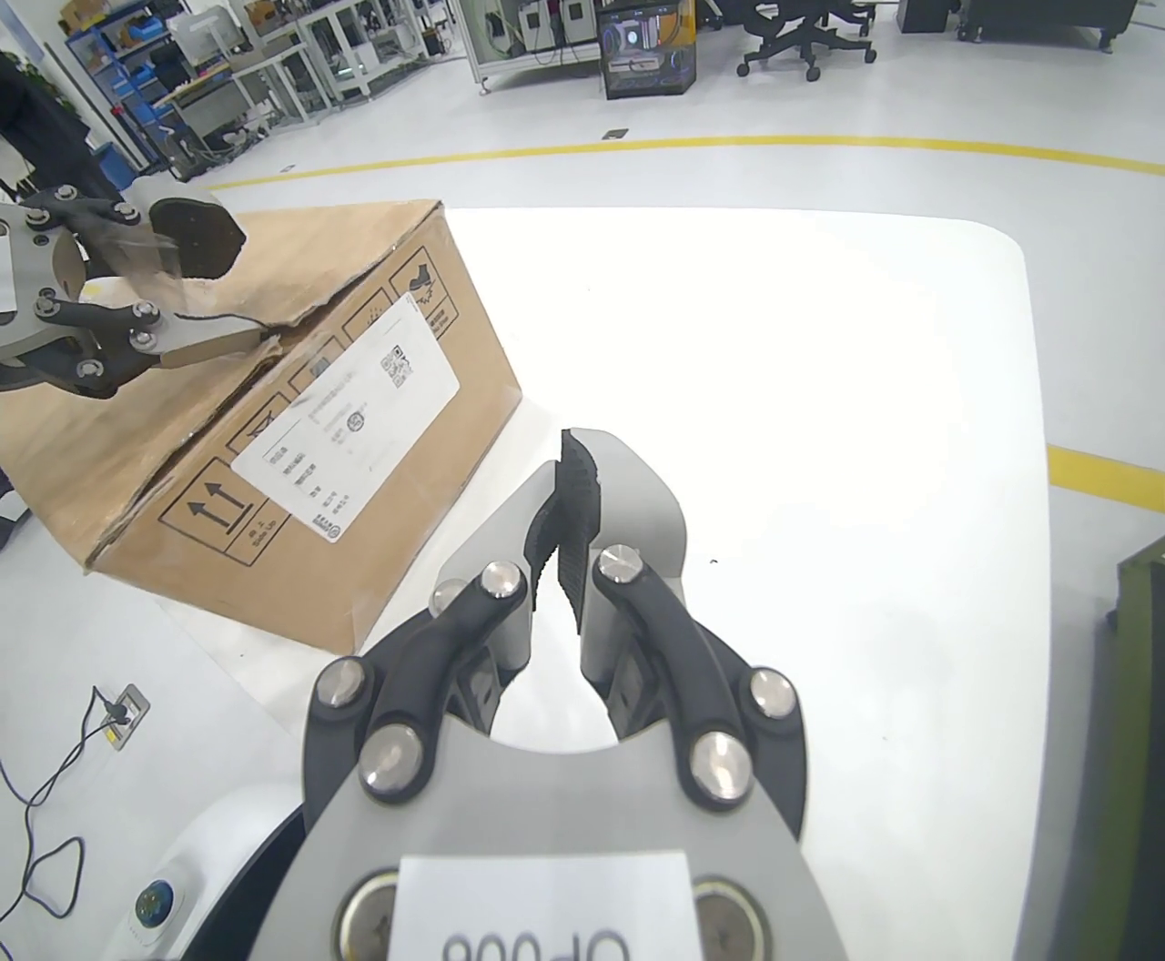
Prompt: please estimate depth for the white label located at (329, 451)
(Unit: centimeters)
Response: Approximately 22.6 cm.

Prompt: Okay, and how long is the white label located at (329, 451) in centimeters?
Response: Probably 12.7 cm.

